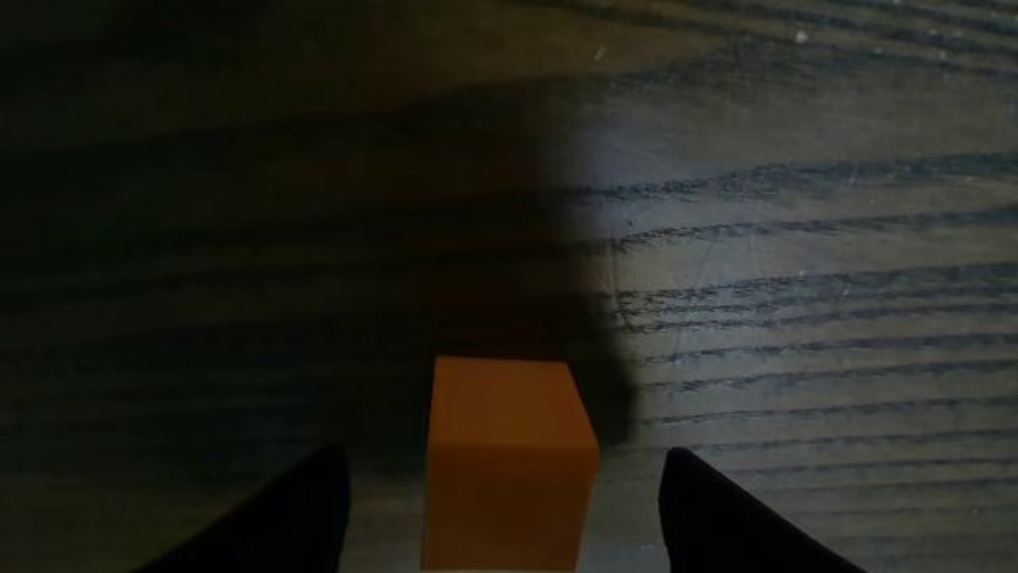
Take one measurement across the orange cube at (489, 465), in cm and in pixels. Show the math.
Real span ≈ 2.4 cm
Edge pixels: (428, 462), (595, 471)
Apparent span = √((595 - 428)² + (471 - 462)²) = 167 px
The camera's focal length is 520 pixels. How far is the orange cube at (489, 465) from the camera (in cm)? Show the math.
Distance = focal length × real span / apparent span = 520 × 2.4 / 167 = 7.5 cm
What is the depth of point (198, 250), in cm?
8.8
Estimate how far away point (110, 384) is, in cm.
9.6
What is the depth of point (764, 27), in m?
0.082
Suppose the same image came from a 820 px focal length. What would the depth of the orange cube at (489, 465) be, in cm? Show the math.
Distance = focal length × real span / apparent span = 820 × 2.4 / 167 = 11.8 cm
